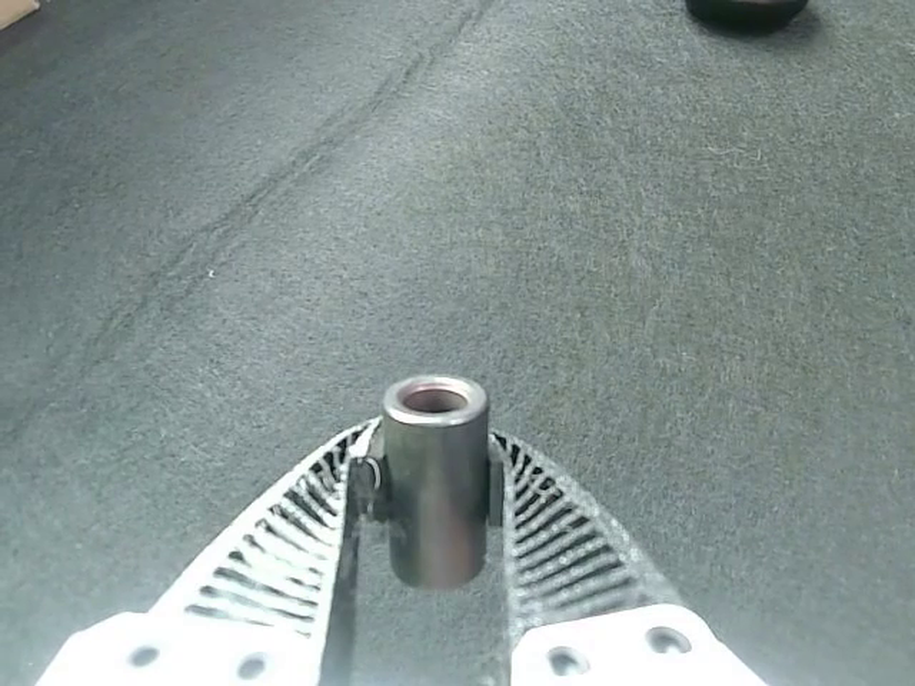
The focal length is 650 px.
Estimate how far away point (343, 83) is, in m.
0.295
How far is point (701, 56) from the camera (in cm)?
29.3
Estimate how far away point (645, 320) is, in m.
0.224
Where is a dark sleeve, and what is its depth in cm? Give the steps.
Pixel: (433, 492)
Edges: (429, 588), (436, 376)
Size in pixels = sqrt((436 - 429)^2 + (588 - 376)^2) = 212 px
True size: about 4.1 cm
Depth = focal length * true size / size in pixels = 650 * 4.1 / 212 = 12.6 cm
